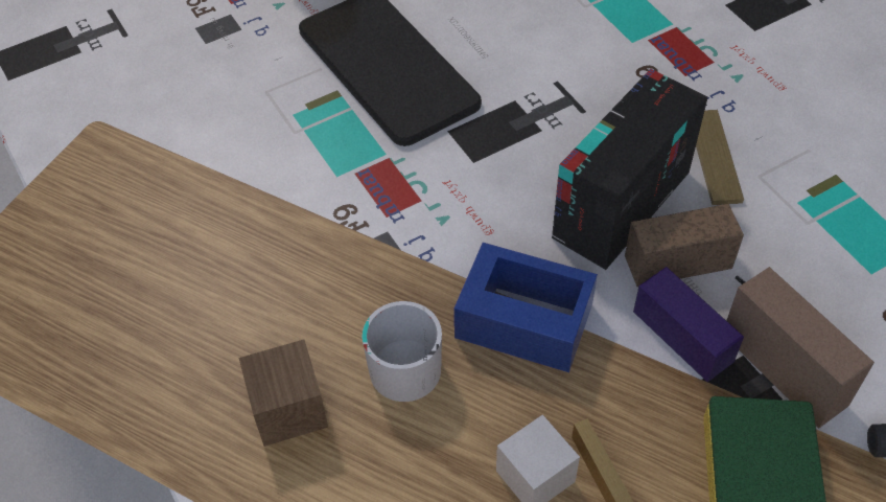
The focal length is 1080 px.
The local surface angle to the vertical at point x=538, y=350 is 0 degrees.
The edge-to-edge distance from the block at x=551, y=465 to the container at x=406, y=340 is 62 mm.
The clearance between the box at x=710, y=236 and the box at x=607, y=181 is 3 mm.
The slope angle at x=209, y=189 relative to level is 0 degrees.
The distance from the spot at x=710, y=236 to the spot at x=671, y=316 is 61 mm.
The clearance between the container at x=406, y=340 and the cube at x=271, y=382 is 31 mm.
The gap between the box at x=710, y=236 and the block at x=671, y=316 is 8 mm.
